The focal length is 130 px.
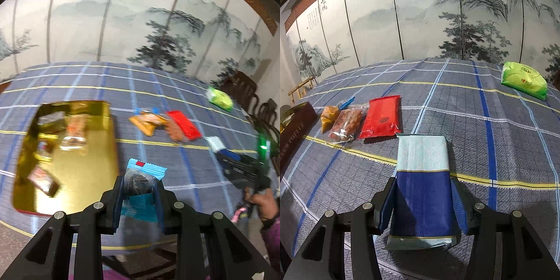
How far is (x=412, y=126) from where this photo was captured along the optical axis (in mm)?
192

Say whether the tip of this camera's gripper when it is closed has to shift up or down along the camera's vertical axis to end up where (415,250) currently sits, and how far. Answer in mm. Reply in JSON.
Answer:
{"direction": "down", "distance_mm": 52}

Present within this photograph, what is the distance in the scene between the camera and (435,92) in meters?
0.258

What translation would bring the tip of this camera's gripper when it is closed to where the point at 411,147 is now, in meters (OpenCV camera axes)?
(-0.012, -0.034, 0.010)

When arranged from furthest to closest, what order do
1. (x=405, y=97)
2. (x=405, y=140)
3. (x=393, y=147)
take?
(x=405, y=97) → (x=393, y=147) → (x=405, y=140)

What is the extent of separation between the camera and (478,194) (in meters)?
0.113

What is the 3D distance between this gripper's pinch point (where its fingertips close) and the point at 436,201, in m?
0.031

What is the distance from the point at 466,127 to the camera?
179mm

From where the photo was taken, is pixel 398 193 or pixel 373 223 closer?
pixel 373 223

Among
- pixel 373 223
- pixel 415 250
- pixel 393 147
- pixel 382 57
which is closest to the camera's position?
pixel 373 223

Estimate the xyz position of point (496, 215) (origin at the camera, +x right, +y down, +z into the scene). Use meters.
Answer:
(0.048, 0.047, 0.063)

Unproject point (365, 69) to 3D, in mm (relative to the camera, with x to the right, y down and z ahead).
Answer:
(-248, -324, 510)

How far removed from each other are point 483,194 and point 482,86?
0.818 ft

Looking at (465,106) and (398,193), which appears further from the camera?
(465,106)

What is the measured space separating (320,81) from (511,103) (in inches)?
86.70

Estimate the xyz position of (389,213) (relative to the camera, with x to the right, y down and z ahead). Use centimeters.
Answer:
(-2.2, 5.2, 8.2)

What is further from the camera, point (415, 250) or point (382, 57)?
point (382, 57)

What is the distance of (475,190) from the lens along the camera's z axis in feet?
0.383

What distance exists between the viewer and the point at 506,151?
14.2cm

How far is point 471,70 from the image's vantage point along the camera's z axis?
357 mm

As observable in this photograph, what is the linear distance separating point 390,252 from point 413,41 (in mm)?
1175

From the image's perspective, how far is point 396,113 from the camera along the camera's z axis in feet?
0.656

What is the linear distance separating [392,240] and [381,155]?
0.337ft

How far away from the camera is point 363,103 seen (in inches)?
10.45

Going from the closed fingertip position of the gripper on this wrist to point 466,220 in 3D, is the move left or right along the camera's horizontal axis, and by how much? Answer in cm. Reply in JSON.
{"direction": "right", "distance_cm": 2.3}

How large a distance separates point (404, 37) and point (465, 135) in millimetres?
1083

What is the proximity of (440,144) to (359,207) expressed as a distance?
0.323 ft
